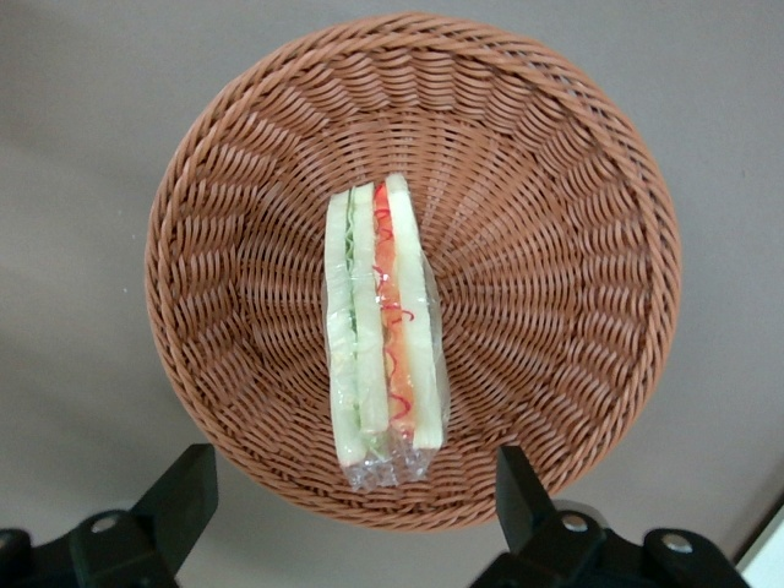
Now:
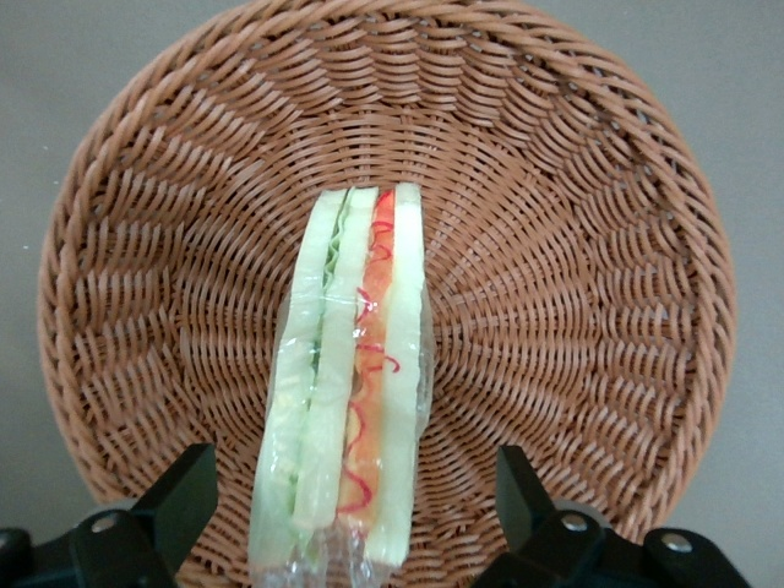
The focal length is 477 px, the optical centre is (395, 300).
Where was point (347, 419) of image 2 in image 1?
[384, 360]
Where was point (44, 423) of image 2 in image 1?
[169, 416]
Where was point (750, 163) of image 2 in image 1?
[682, 80]
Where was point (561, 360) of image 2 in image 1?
[551, 283]
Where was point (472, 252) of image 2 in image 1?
[459, 214]
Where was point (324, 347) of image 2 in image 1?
[357, 314]
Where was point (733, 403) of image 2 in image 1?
[710, 286]
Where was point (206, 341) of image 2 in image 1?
[271, 329]
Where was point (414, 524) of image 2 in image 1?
[464, 436]
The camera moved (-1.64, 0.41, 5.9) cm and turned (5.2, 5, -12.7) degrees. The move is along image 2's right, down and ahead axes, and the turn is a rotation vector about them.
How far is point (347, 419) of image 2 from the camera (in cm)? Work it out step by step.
In image 1: (384, 360)
Lens distortion: small
Without the rotation = (384, 360) rotated by (-5.2, -5, 12.7) degrees = (324, 396)
Disparity in x = 324 − 347 = -23 px
Pixels from centre = 324 − 395 = -71 px
Depth = (focal length × move right − pixels from centre × move ahead) ÷ disparity = (477 × (-1.64) − (-71) × 5.9) ÷ (-23) = (-782.28 − (-418.9)) ÷ (-23) = -363.38 ÷ (-23) = 15.8 cm
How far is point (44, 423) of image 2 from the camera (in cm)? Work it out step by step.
In image 1: (169, 416)
Lens distortion: small
Without the rotation = (169, 416) rotated by (-5.2, -5, 12.7) degrees = (83, 408)
Disparity in x = 83 − 44 = 39 px
Pixels from centre = 83 − 395 = -312 px
Depth = (focal length × move right − pixels from centre × move ahead) ÷ disparity = (477 × (-1.64) − (-312) × 5.9) ÷ 39 = (-782.28 − (-1840.8)) ÷ 39 = 1058.52 ÷ 39 = 27.1 cm
